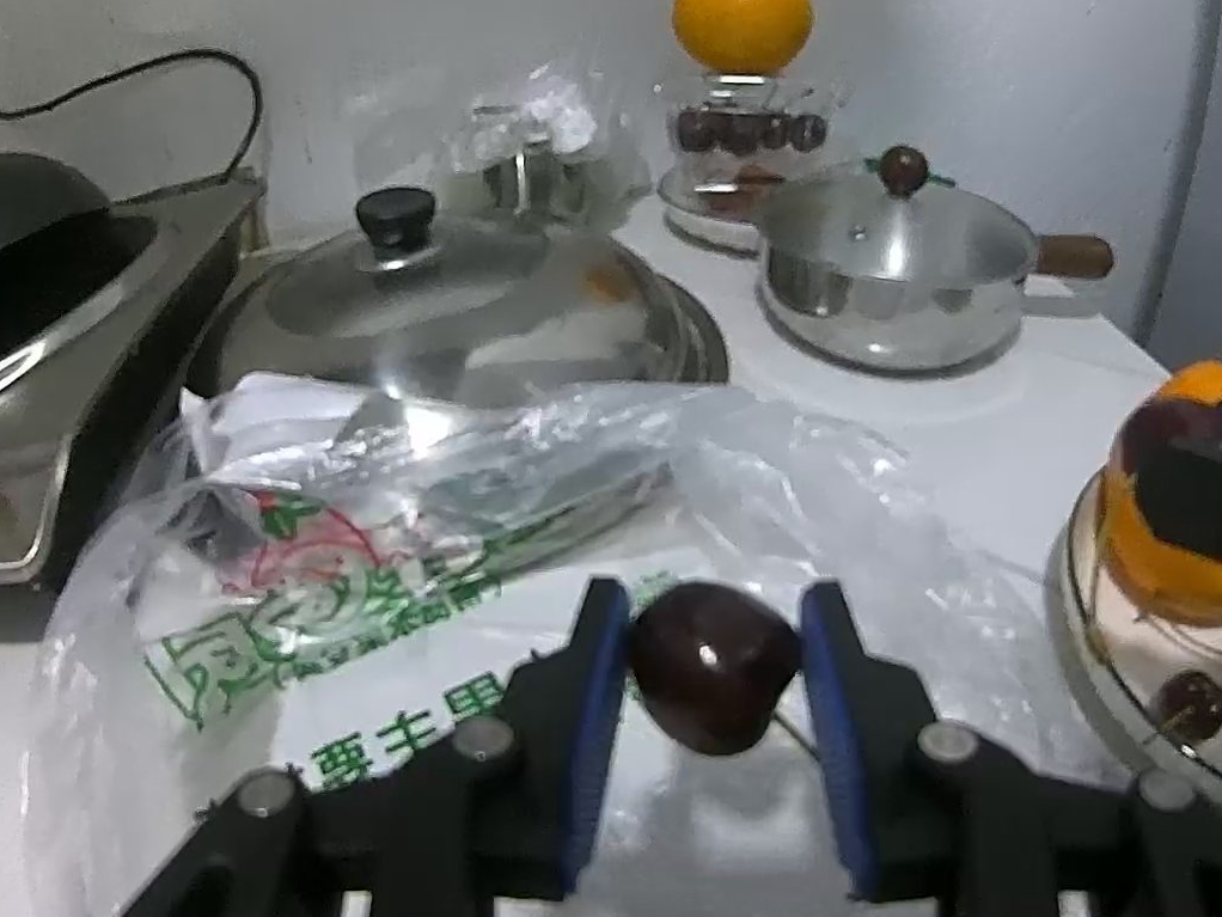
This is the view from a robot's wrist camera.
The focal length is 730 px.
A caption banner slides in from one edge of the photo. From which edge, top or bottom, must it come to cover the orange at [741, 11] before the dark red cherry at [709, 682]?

top

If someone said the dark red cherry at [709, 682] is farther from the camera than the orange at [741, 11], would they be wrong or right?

wrong

